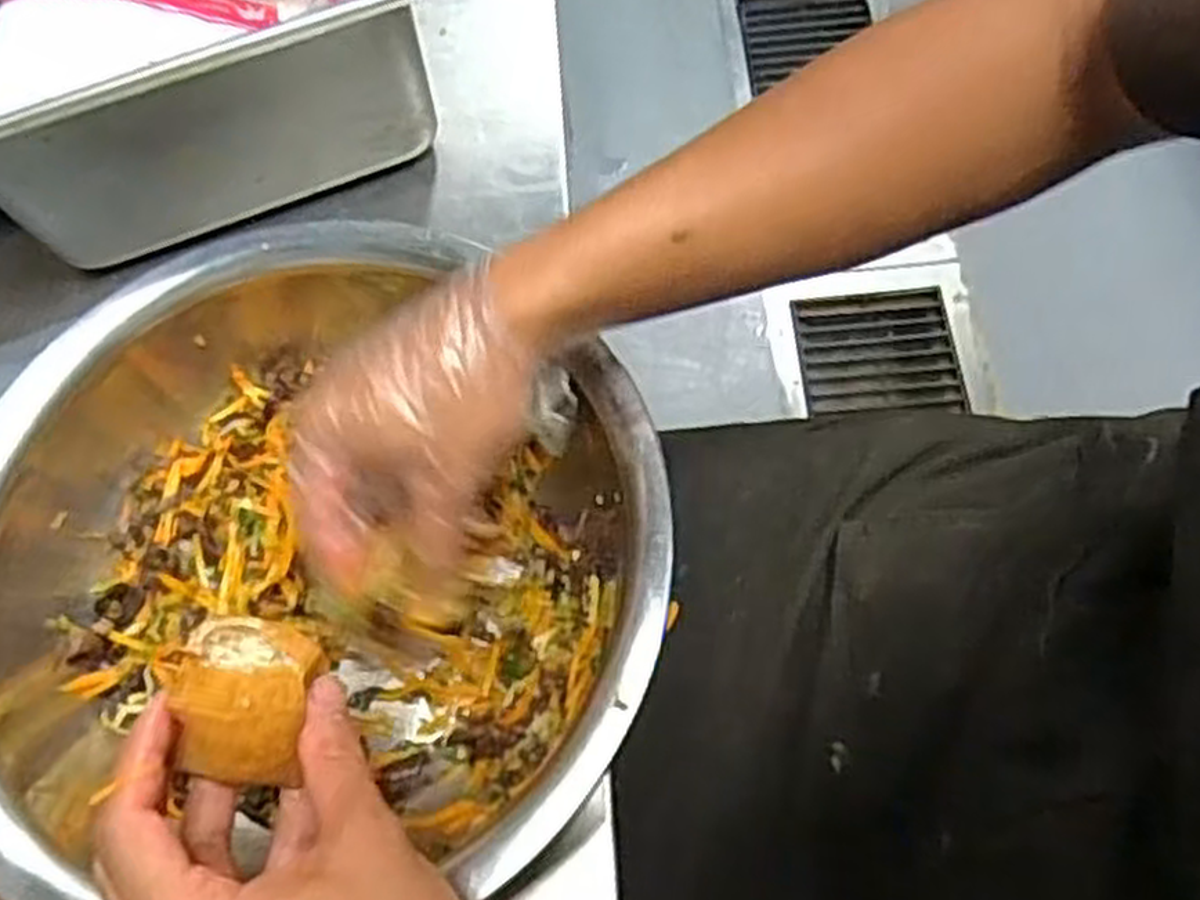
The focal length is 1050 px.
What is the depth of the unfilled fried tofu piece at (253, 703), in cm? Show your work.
Edges: (243, 617), (243, 789)
Real size ≈ 5.6 cm
Size in pixels = 789 - 617 = 172 px
Depth = focal length × real size / size in pixels = 1050 × 5.6 / 172 = 34.2 cm
